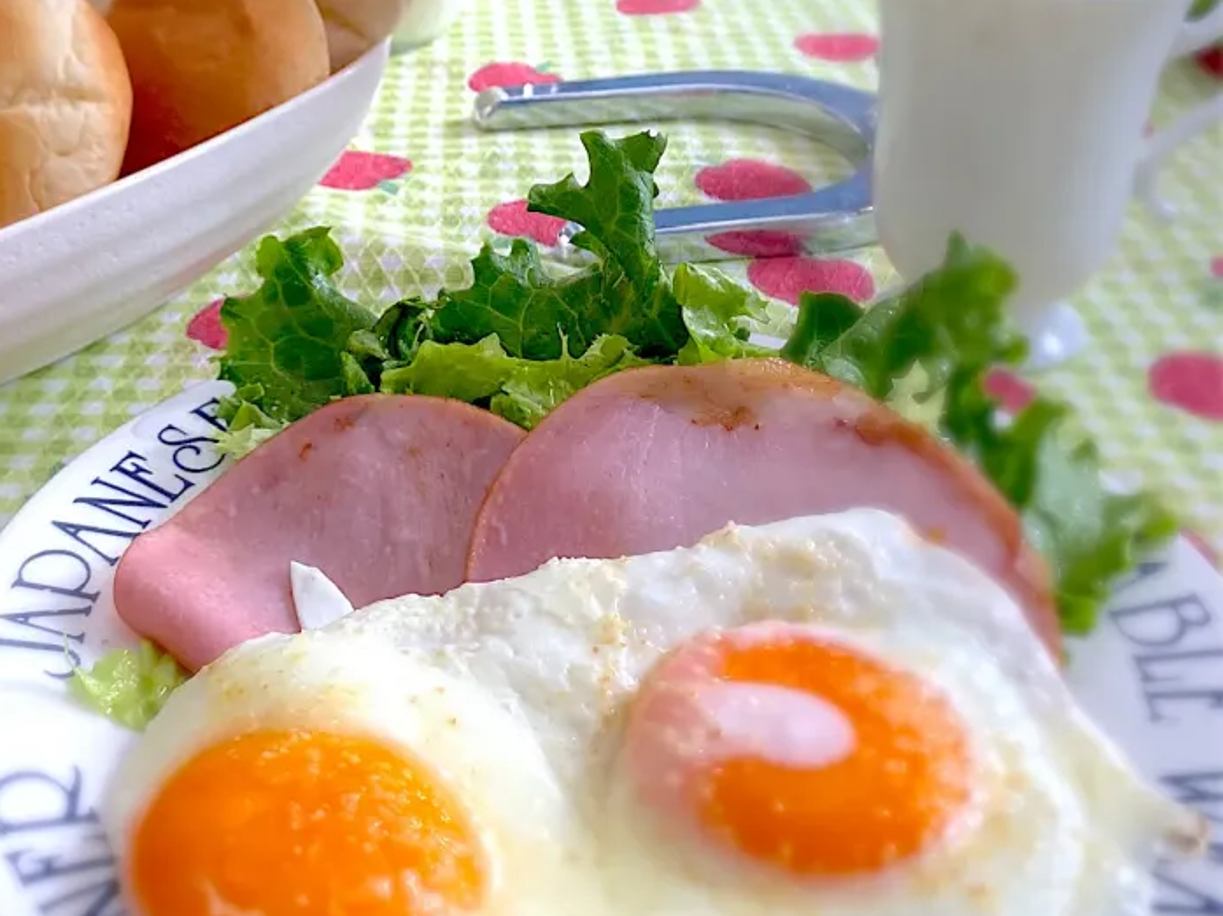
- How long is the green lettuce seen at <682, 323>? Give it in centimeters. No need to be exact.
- 17 centimeters
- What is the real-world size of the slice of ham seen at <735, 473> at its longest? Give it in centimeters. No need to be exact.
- 8 centimeters
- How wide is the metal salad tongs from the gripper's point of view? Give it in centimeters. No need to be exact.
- 5 centimeters
